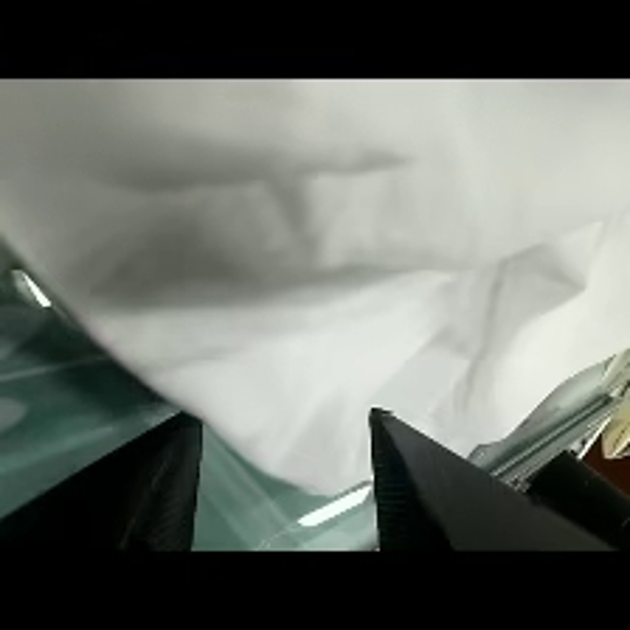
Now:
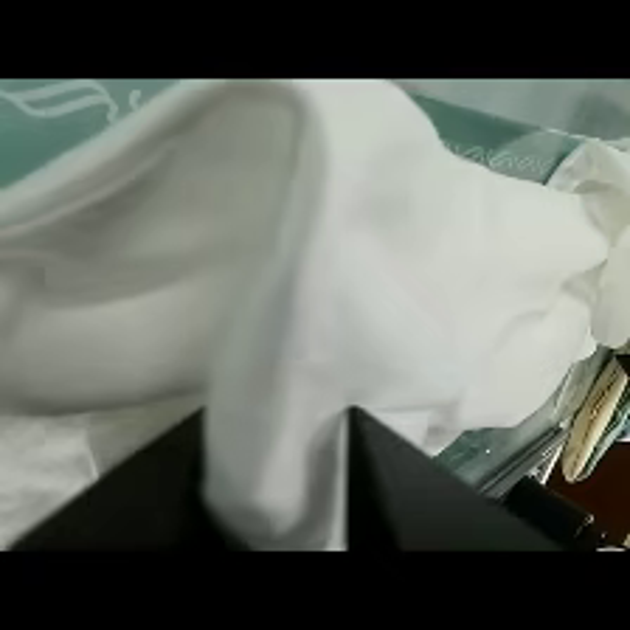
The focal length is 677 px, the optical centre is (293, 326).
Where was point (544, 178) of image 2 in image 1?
out of view
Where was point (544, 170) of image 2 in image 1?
out of view
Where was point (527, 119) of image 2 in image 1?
out of view
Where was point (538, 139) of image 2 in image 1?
out of view
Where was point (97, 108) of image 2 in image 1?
out of view
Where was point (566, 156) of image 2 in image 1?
out of view
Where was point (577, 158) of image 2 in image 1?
out of view
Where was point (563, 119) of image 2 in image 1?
out of view
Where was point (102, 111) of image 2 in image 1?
out of view
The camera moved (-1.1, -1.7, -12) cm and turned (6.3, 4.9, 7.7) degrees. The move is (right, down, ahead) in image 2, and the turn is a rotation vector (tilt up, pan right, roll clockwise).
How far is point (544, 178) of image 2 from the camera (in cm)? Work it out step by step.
In image 1: out of view, so can't triangulate
Depth by eye ≈ 39.4 cm
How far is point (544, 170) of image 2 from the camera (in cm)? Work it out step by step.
In image 1: out of view, so can't triangulate
Depth by eye ≈ 38.8 cm
